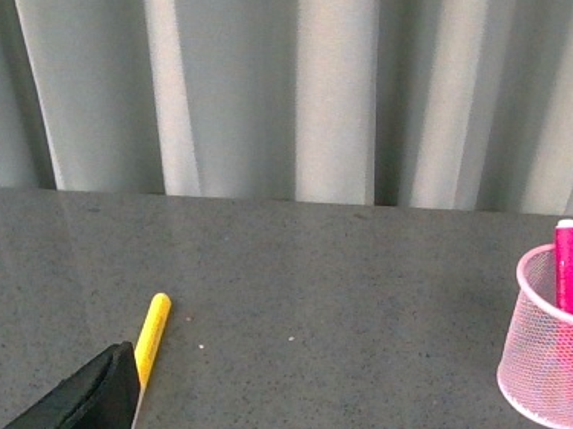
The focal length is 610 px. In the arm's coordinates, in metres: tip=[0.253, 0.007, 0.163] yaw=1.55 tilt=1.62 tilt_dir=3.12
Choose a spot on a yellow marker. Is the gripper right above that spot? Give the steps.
Yellow marker: pixel (148, 358)
Spot straight below the gripper: below the picture
Offset right in the picture ≈ -0.127 m
Offset up in the picture ≈ 0.272 m
Picture right, in the arm's axes = (cos(yaw), sin(yaw)) = (cos(1.55), sin(1.55)) = (0.021, 1.000)
Picture up, in the arm's axes = (-sin(yaw), cos(yaw)) = (-1.000, 0.021)
Move = offset right × picture right + offset up × picture up = -0.127 × (0.021, 1.000) + 0.272 × (-1.000, 0.021) = (-0.275, -0.121) m
New position = tip + move = (0.253, 0.007) + (-0.275, -0.121) = (-0.022, -0.114) m
Length of the move = √((-0.275)² + (-0.121)²) = 0.300 m
Lined up (within 0.02 m)? 0.300 ≥ 0.02, so no
